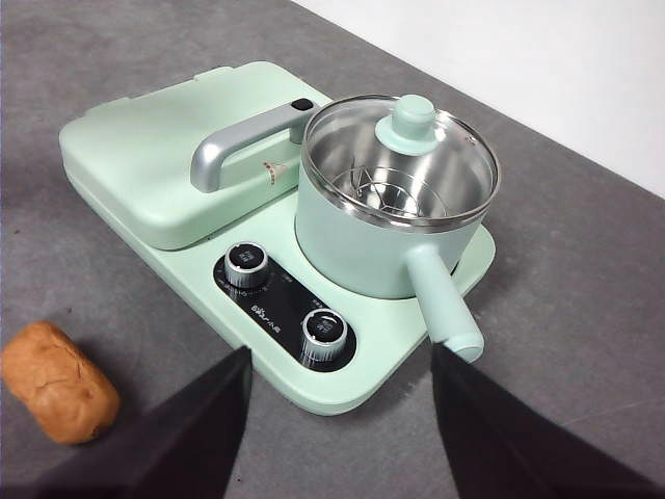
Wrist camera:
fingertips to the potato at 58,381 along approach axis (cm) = 14.8
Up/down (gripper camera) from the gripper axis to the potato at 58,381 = down
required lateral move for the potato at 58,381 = left
